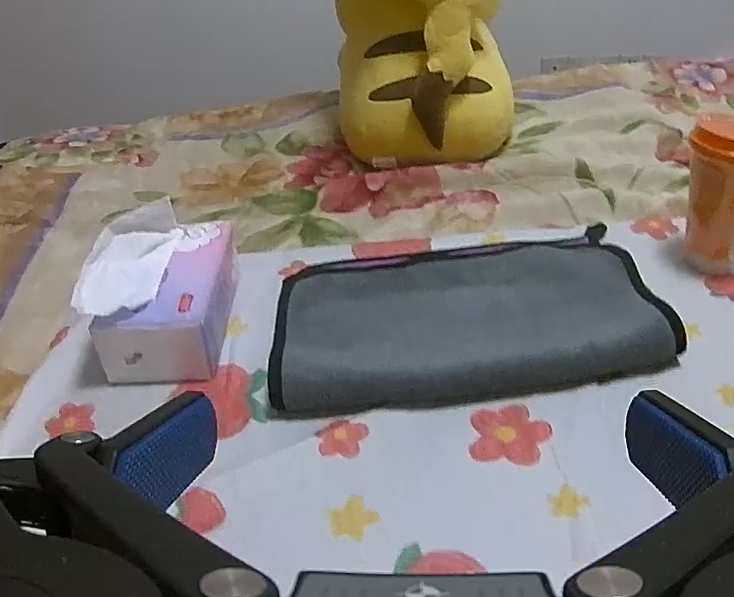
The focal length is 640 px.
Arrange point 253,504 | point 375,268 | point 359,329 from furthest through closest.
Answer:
1. point 375,268
2. point 359,329
3. point 253,504

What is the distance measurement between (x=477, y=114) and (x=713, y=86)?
1.809 ft

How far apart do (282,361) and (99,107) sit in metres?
1.629

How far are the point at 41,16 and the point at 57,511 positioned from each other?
6.363 feet

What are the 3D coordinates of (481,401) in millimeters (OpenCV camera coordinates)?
(78, 72, 433)

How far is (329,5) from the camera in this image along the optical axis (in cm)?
163.7

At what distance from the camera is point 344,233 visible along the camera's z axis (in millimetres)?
696

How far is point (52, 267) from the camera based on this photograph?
0.653 meters

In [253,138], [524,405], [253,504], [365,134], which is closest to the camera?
[253,504]

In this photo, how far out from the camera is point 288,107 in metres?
1.026

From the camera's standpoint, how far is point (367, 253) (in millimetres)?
605

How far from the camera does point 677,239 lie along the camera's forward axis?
0.589m

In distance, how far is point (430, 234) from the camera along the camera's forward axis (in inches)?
26.48

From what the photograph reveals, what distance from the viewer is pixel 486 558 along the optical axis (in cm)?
32.8

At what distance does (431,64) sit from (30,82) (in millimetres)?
1523

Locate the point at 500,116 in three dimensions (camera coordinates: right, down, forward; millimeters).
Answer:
(173, -237, 798)

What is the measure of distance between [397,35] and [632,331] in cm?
50.3

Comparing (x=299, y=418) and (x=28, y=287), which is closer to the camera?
(x=299, y=418)

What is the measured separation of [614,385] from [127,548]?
0.413 meters

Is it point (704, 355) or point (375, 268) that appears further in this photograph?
point (375, 268)

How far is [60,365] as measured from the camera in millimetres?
494

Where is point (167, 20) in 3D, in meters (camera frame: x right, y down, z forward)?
(-0.582, -0.773, 1.625)

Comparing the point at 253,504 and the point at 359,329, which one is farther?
the point at 359,329
